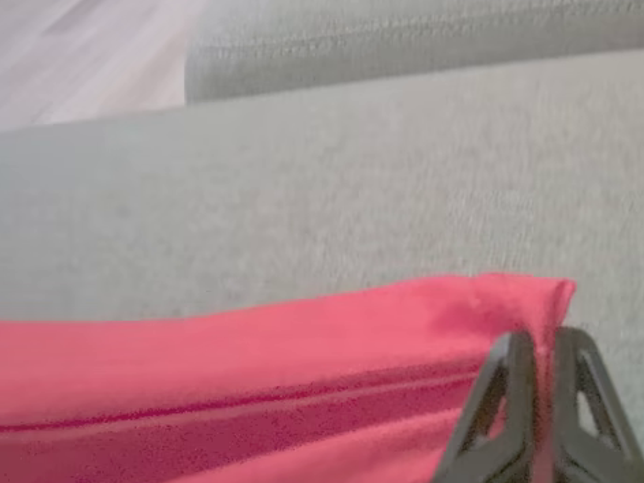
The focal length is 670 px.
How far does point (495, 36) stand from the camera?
1.367 ft

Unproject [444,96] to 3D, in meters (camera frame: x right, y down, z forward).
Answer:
(0.049, -0.060, 0.279)

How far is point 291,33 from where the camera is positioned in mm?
481

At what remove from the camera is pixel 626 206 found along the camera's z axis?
182mm

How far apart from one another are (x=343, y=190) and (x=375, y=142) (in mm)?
33

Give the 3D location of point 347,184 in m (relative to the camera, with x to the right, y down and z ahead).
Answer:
(0.009, -0.019, 0.238)

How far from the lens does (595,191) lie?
192mm

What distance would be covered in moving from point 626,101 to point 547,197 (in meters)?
0.066

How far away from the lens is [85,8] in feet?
6.191

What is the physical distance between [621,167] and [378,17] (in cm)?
28.6

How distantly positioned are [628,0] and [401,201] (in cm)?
25.5

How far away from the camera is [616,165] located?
19.9 cm

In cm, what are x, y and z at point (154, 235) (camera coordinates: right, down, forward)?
(-5.3, -0.1, 25.1)

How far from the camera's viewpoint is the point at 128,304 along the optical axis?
0.222 meters

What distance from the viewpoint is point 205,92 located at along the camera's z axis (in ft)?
1.714

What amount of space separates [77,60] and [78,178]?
4.649ft

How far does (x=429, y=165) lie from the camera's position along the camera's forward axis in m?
0.233
